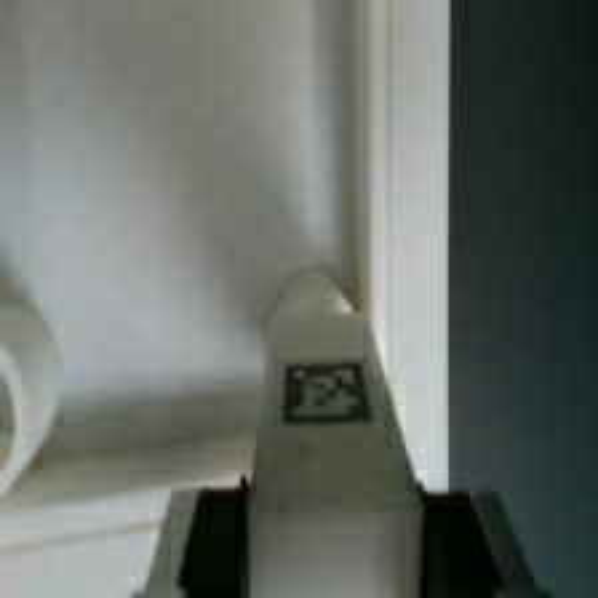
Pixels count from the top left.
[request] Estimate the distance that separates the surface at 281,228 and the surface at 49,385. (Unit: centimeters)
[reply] It comes to 8.9 centimeters.
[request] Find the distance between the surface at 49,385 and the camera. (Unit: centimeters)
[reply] It's about 15.0 centimeters away.
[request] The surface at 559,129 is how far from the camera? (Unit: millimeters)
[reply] Close to 178 millimeters.
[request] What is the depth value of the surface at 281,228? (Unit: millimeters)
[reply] 166 millimeters or so.
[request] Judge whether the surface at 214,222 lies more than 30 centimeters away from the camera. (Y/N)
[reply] N.
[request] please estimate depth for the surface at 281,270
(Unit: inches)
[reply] About 6.6 inches from the camera.
